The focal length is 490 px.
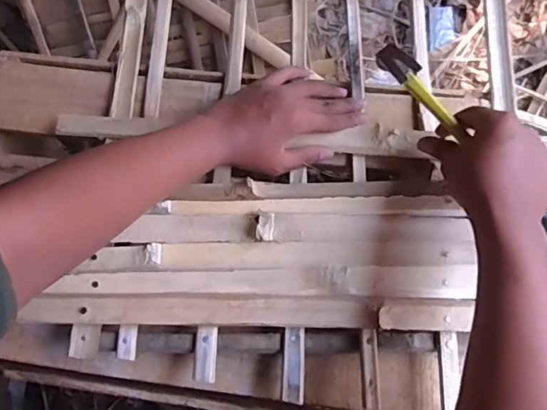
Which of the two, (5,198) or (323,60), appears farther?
(323,60)

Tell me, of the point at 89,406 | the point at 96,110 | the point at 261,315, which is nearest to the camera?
the point at 261,315

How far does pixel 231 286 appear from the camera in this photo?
1.547 feet

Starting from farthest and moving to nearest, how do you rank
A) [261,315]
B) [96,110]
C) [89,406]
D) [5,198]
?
1. [89,406]
2. [96,110]
3. [261,315]
4. [5,198]

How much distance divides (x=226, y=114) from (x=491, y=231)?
0.841 ft

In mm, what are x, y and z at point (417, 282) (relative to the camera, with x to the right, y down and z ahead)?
(133, 72, 491)

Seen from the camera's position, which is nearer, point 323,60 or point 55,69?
point 55,69

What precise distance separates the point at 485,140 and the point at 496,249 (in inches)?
3.89

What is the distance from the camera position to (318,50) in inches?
31.94

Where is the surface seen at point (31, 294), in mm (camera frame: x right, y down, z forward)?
(-168, 61, 325)

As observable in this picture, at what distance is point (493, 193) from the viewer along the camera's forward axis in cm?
41.5

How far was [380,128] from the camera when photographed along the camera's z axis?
52.8 centimetres

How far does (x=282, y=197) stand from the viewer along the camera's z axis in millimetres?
500

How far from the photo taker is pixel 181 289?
46.7 cm

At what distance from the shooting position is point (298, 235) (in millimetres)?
493

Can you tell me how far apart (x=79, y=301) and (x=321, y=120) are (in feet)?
0.973

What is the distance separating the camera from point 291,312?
0.473m

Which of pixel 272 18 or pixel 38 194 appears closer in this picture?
pixel 38 194

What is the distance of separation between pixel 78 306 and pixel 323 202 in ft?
0.846

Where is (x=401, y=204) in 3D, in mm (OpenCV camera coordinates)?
(124, -2, 509)

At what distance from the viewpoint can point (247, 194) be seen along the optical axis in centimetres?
49.1

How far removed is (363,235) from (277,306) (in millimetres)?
111

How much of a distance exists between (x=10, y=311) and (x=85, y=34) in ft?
2.177
